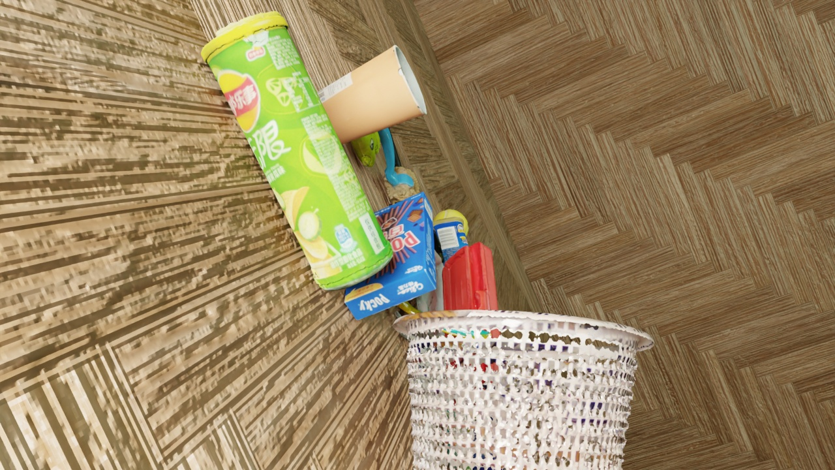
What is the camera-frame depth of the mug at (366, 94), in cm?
64.6
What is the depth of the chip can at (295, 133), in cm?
49.0
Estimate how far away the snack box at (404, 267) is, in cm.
61.1
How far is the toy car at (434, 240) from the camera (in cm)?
81.5
